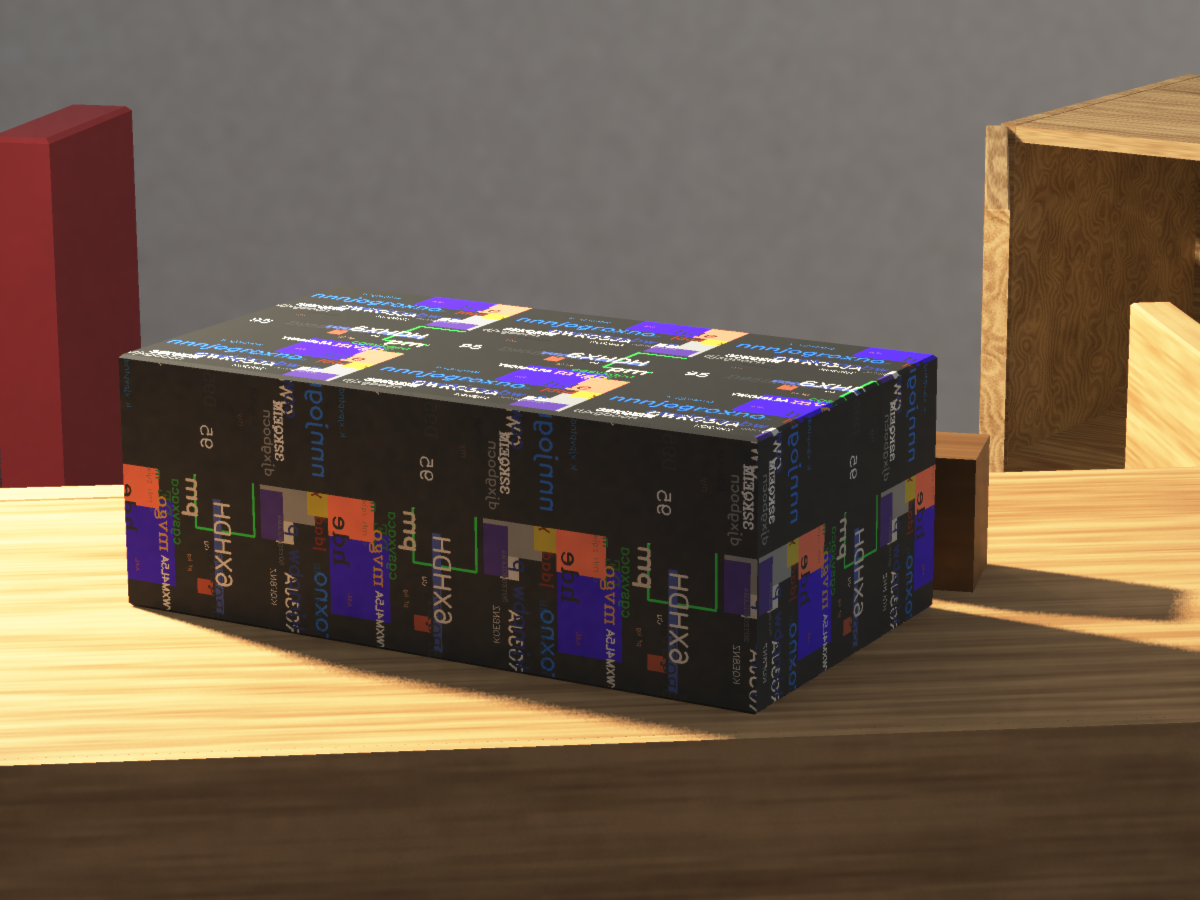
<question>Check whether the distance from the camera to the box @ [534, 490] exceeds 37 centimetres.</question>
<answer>yes</answer>
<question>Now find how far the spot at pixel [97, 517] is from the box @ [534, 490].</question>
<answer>My estimate is 18.6 centimetres.</answer>
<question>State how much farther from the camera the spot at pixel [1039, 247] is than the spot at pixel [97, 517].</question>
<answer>137.0 centimetres, approximately.</answer>
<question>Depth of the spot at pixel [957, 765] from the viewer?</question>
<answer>Roughly 73.7 centimetres from the viewpoint.</answer>
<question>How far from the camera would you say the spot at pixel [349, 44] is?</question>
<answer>541.2 centimetres.</answer>
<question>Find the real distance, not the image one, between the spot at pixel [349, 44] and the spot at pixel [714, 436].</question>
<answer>~473.9 centimetres</answer>
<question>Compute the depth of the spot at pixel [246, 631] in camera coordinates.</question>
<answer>Roughly 80.6 centimetres from the viewpoint.</answer>
